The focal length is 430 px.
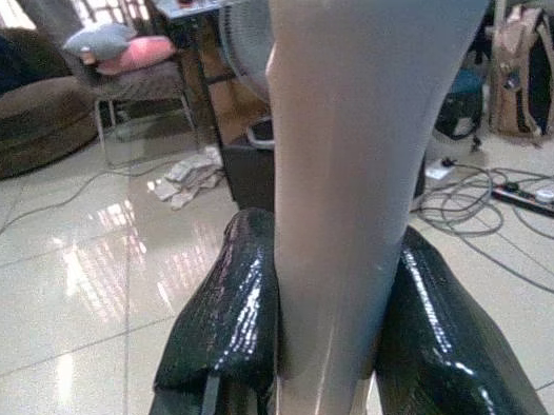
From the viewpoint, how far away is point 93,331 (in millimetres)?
1149

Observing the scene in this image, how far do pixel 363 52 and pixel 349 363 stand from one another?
0.05 meters

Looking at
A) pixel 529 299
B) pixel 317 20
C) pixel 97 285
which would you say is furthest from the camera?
pixel 97 285

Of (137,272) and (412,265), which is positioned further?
(137,272)

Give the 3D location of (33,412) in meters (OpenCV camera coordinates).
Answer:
(-0.540, 0.454, 0.978)

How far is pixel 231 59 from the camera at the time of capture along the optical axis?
42.12 inches

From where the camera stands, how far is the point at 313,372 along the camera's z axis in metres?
0.08

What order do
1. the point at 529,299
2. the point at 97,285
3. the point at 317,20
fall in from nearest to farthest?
the point at 317,20 → the point at 529,299 → the point at 97,285

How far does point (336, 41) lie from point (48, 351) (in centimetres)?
127.1

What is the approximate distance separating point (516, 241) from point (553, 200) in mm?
213

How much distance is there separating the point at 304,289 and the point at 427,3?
47 mm

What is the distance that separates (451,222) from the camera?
1240mm

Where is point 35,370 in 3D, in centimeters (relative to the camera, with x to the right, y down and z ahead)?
(-59.1, 39.8, 107.6)

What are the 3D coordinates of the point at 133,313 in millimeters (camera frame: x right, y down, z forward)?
(-386, 285, 1177)

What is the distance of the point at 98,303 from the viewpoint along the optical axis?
4.063 feet

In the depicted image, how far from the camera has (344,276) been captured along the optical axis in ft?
0.21

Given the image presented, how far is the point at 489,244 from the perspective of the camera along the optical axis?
3.744 feet

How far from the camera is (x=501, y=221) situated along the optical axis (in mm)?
1208

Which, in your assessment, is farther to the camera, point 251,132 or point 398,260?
point 251,132

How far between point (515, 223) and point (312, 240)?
1.31 m

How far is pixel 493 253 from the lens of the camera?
1.11 meters

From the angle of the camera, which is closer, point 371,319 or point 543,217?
point 371,319
